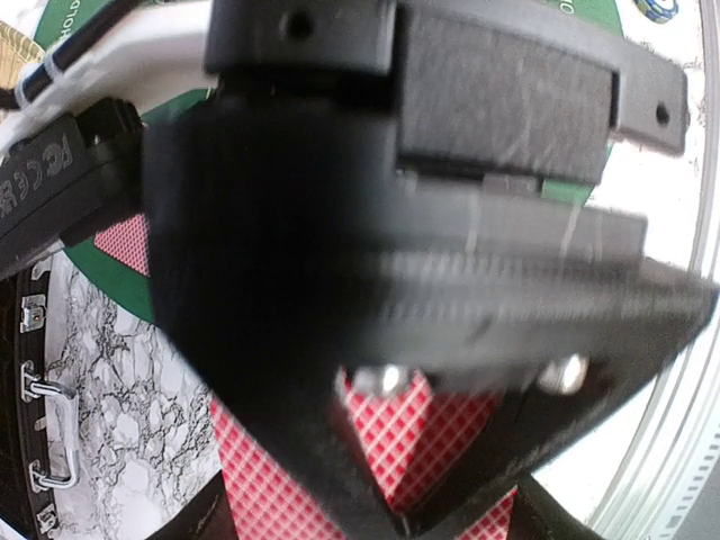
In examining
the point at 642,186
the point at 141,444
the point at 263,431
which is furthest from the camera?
the point at 141,444

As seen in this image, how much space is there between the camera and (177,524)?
0.057m

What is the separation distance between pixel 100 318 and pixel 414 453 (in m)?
0.247

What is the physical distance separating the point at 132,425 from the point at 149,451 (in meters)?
0.023

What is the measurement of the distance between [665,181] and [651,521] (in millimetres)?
293

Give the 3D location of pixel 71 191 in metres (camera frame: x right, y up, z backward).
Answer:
(-0.061, 0.018, -0.060)

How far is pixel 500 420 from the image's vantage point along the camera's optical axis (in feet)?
0.205

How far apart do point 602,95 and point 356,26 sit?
2.9 centimetres

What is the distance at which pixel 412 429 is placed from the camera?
0.067m

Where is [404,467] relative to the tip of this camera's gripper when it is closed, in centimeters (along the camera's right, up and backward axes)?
(0.6, 1.6, 2.5)

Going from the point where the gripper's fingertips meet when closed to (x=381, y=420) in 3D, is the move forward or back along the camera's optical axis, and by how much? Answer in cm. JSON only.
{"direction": "back", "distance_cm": 2.6}

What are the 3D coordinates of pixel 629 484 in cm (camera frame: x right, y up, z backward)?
(21.1, -16.6, -22.4)

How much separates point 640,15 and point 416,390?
33.1 centimetres

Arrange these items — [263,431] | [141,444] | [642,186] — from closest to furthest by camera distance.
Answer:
[263,431], [642,186], [141,444]

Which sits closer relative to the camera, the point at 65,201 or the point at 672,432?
the point at 65,201

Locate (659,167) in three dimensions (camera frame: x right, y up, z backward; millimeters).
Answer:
(206, 78, -204)

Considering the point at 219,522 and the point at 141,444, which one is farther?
the point at 141,444

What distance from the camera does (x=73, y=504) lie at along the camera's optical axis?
0.234m

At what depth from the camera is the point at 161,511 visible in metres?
0.231

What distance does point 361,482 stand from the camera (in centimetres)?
4.9

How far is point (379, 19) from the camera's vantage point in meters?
0.031

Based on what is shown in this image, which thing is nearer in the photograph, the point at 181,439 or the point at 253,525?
the point at 253,525

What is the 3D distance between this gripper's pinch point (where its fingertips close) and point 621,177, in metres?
0.234

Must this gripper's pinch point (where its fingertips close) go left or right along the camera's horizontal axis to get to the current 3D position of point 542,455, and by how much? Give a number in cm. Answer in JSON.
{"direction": "right", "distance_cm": 2.7}

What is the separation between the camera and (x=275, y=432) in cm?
4.0

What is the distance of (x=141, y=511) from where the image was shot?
0.232 m
